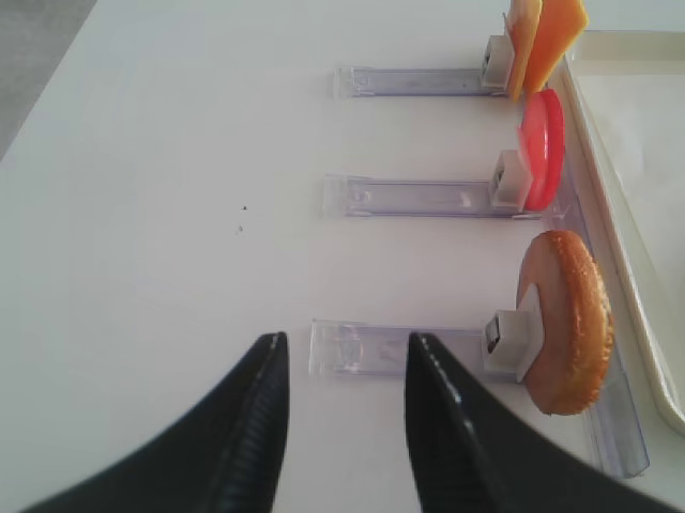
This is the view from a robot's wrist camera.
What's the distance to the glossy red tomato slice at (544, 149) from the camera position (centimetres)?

Its depth is about 33.9 cm.

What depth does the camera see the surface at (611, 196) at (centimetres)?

It's about 39.6 cm away.

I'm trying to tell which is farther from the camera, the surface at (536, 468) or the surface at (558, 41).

That's the surface at (558, 41).

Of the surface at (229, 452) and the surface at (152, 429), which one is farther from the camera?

The surface at (152, 429) is the farther one.

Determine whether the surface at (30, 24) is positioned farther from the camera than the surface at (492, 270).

Yep.

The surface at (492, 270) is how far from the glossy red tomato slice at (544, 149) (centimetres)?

It's about 8.8 cm.

